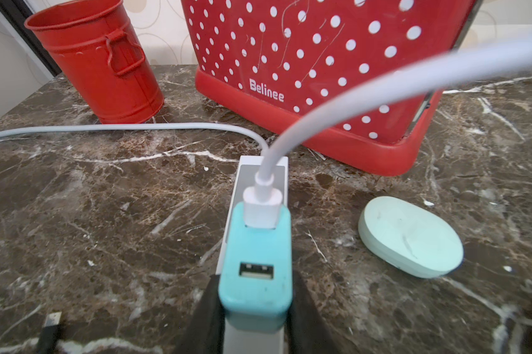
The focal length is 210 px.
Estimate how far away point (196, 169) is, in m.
0.227
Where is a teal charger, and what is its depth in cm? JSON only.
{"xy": [255, 281], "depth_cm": 7.3}
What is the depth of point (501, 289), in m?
0.139
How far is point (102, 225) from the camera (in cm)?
19.5
